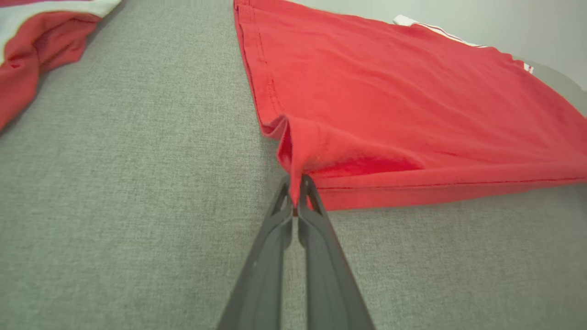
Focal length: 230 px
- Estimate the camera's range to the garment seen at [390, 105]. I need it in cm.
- around 20 cm
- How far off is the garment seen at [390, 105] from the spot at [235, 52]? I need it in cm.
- around 15 cm
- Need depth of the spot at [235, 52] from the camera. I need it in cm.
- around 20 cm
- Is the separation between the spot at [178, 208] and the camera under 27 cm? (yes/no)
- yes
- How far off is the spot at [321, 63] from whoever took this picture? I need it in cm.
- around 21 cm
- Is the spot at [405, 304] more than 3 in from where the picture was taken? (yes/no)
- yes
